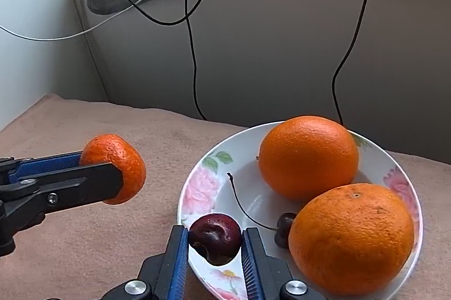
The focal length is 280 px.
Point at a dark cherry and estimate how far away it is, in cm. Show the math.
Pixel: (215, 239)
Opposite edges: (197, 219), (236, 255)
Apparent span = √((236 − 197)² + (255 − 219)²) = 53 px
Real span ≈ 2.3 cm
Depth = focal length × real span / apparent span = 280 × 2.3 / 53 = 12.2 cm
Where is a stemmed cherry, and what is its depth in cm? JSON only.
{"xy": [283, 228], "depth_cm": 17.9}
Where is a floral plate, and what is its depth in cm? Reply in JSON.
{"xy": [196, 191], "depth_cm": 20.7}
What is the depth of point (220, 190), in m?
0.216
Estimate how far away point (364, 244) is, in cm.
11.2
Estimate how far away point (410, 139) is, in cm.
34.1
